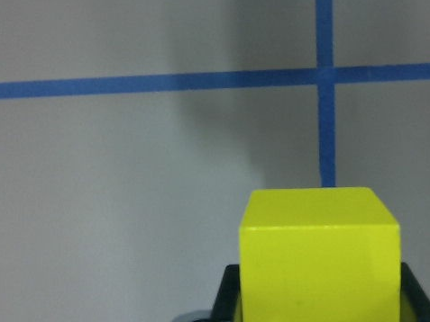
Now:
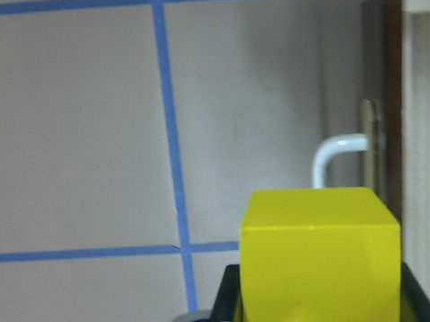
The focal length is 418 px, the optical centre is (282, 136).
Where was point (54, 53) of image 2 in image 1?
[169, 151]
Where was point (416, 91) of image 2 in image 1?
out of view
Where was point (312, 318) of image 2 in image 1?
moved
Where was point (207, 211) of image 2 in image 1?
out of view
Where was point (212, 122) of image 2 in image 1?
hidden
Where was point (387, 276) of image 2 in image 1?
moved
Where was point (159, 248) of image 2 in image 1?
out of view
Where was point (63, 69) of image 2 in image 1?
[180, 174]
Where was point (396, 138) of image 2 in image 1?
out of view
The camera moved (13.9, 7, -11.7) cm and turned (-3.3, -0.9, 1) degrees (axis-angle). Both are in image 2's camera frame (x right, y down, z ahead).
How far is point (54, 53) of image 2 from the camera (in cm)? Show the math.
Match in image 1: (169, 151)
Lens distortion: small
With the camera's turn undone = (169, 151) rotated by (3.3, 0.9, -1) degrees = (176, 129)
Disparity in x = 176 - 54 = 122 px
Pixels from centre = 176 - 282 = -106 px
Depth = (focal length * move right - pixels from centre * move ahead) / disparity = (418 * 13.9 - (-106) * (-11.7)) / 122 = (5810.2 - 1240.2) / 122 = 4570 / 122 = 37.5 cm
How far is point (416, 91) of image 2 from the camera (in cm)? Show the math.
Match in image 1: out of view, so can't triangulate
Depth by eye ≈ 25.6 cm
